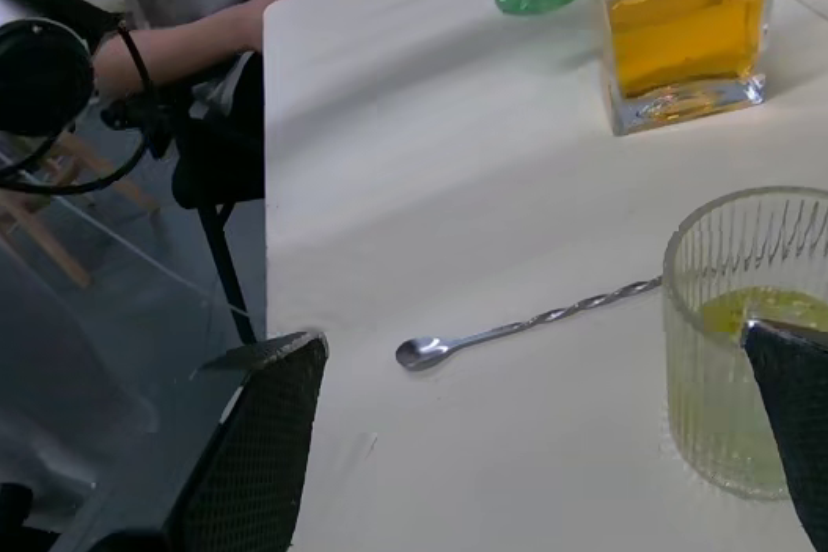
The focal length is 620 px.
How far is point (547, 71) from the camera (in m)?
0.437
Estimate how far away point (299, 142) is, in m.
0.455
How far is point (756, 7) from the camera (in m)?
0.323
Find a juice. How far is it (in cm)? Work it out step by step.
Position in the image: (688, 30)
Edge pixels: (614, 45), (760, 18)
Size in the image = sqrt((760 - 614)**2 + (45 - 18)**2) = 148 px
Actual size ~ 7.8 cm
Depth = focal length * actual size / size in the image = 620 * 7.8 / 148 = 32.7 cm
